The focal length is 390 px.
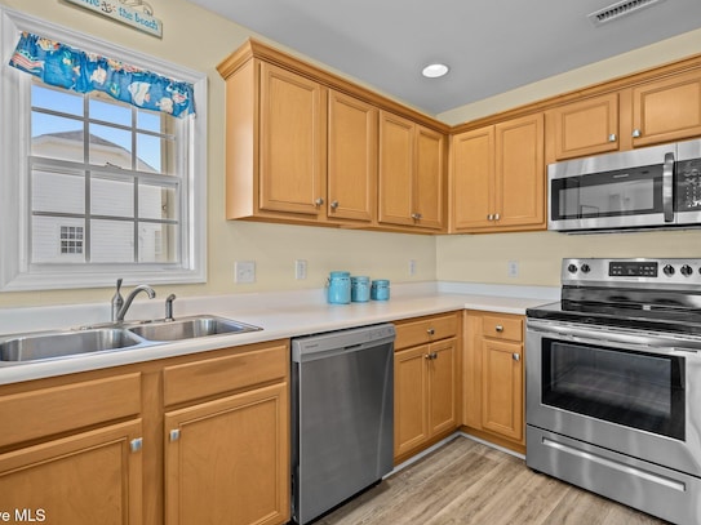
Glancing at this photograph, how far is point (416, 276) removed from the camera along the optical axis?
11.1 feet

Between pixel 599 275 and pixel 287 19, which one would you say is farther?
pixel 599 275

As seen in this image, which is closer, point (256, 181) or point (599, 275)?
point (256, 181)

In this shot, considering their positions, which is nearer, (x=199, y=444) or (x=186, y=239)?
(x=199, y=444)

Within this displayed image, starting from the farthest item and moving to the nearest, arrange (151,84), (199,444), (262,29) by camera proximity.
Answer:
(262,29) > (151,84) > (199,444)

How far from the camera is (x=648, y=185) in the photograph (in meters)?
2.21

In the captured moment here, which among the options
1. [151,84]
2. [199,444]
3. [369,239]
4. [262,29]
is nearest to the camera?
[199,444]

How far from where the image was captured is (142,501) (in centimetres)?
129

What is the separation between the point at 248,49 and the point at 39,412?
1.76m

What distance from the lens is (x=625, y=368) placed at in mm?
2005

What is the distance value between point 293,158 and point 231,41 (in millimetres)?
785

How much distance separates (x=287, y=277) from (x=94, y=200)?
1.11m

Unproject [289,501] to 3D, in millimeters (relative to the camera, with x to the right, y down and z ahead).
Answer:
(-267, 1042, 1689)

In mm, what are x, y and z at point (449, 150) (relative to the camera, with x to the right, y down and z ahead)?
(795, -902, 3165)

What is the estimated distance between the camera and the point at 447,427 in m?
2.57

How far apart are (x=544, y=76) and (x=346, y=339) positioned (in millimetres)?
2452

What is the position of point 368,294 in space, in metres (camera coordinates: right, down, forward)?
(0.12, 0.23, 2.72)

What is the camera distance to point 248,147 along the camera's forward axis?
2.00 meters

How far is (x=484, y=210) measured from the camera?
2961 millimetres

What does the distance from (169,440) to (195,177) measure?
133cm

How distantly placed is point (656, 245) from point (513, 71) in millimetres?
1478

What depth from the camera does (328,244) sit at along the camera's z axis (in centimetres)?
272

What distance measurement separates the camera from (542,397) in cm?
227
